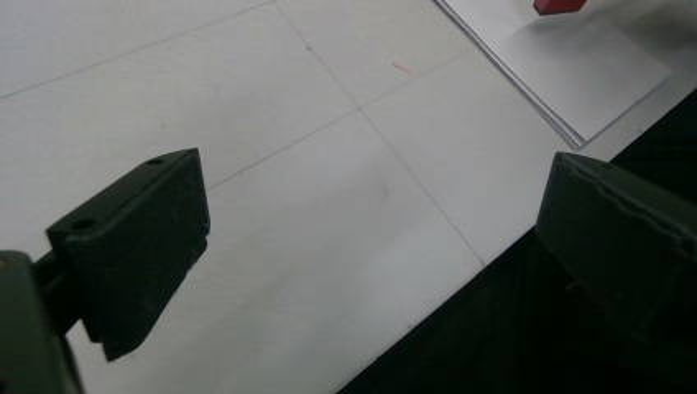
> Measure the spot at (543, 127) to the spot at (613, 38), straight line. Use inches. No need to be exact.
4 inches.
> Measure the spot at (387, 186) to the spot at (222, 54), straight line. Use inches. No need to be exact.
5 inches.
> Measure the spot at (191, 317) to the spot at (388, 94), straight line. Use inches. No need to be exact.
6 inches.
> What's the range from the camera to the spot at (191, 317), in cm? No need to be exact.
15 centimeters.
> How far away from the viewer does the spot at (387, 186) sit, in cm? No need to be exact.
18 centimeters.
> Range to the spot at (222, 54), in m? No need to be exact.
0.20 meters.
